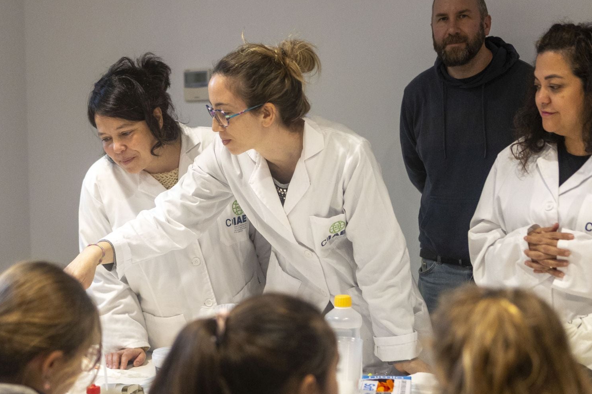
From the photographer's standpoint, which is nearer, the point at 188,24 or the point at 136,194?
the point at 136,194

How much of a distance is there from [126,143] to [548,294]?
1.37m

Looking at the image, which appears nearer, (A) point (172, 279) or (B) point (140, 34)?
(A) point (172, 279)

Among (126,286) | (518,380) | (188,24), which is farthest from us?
(188,24)

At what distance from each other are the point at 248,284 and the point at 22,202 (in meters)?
1.71

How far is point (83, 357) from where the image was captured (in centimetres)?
130

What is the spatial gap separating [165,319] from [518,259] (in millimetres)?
1121

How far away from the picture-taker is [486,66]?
2651mm

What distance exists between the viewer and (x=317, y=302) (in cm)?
221

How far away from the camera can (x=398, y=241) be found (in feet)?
6.86

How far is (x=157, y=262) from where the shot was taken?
240 centimetres

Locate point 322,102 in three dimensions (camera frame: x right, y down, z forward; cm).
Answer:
(11, -41, 314)

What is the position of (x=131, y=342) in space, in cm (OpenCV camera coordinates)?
(-51, 45, 222)

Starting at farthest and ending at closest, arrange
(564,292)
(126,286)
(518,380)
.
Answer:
(126,286)
(564,292)
(518,380)

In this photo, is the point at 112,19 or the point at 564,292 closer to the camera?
the point at 564,292

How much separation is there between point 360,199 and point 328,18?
122cm

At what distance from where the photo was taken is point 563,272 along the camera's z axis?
1.93m

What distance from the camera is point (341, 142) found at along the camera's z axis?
2.19 metres

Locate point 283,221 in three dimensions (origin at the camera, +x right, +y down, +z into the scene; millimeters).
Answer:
(-39, 76, 2204)

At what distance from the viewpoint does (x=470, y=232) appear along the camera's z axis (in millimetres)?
2179

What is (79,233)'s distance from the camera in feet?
8.31

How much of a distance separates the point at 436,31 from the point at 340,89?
1.77ft

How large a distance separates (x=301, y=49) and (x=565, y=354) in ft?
4.56
